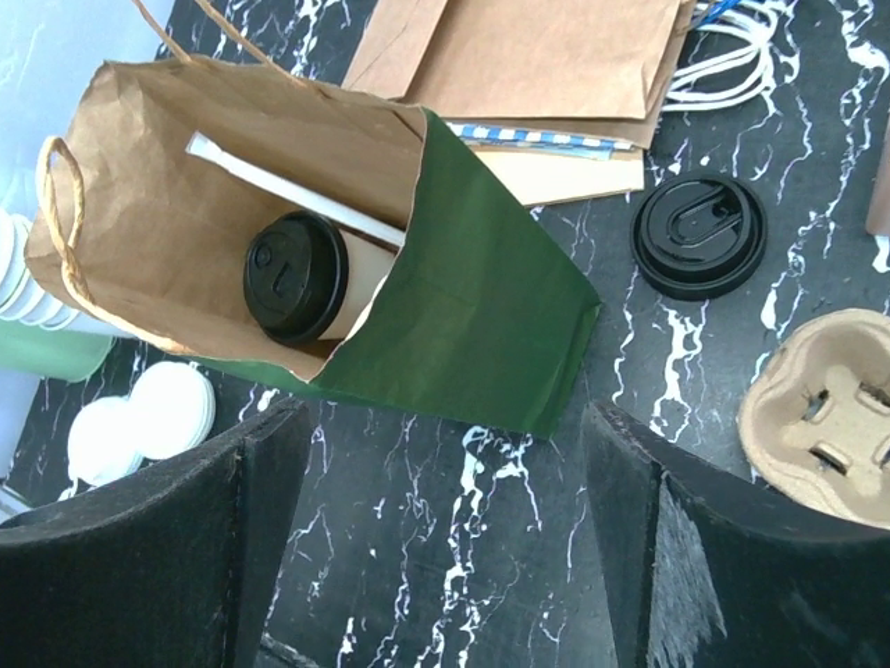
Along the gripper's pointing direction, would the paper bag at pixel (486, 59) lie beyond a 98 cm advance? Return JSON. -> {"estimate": false}
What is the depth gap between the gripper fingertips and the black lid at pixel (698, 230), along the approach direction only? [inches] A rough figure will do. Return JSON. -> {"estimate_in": 9}
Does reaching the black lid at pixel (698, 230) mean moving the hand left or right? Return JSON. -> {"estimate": "right"}
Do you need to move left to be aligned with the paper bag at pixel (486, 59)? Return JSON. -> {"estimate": false}
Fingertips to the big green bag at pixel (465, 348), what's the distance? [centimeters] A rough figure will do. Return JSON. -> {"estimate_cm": 14}
